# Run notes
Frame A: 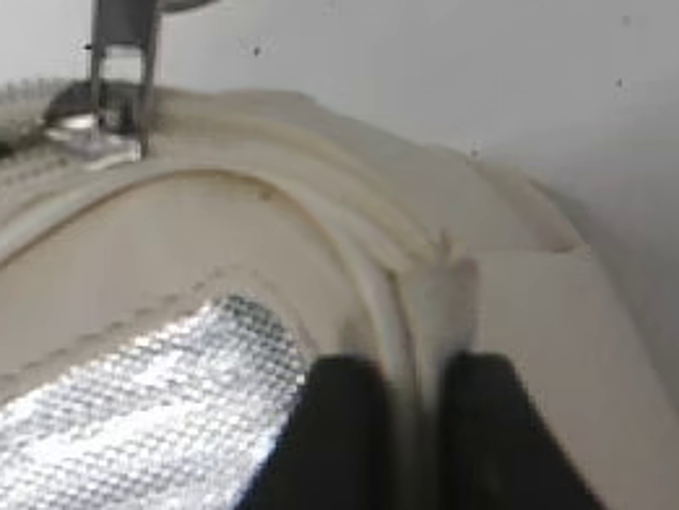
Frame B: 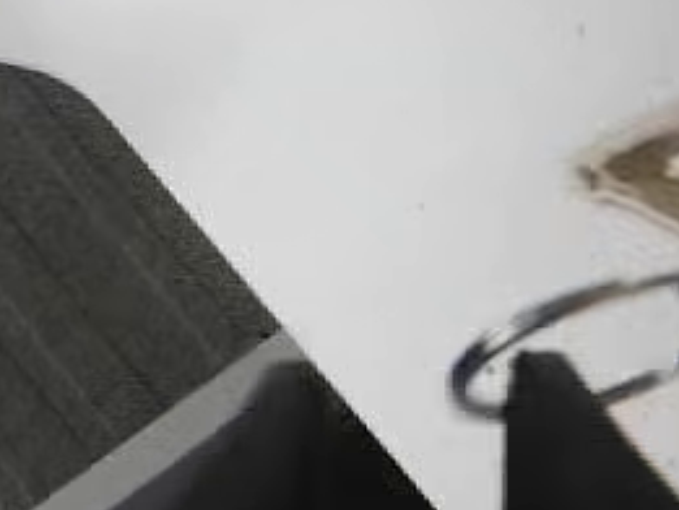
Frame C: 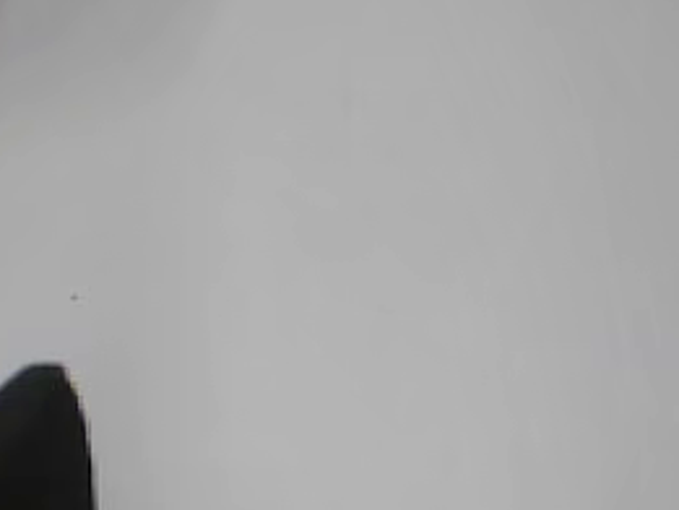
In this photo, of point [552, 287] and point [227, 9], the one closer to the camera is point [552, 287].
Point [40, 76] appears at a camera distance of 0.444 m.
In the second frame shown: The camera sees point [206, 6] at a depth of 0.289 m.
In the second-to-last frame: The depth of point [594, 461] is 0.096 m.
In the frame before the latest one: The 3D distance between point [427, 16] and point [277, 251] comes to 0.062 m.
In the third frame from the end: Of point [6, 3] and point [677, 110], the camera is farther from point [6, 3].
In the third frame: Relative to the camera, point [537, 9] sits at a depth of 0.446 m.
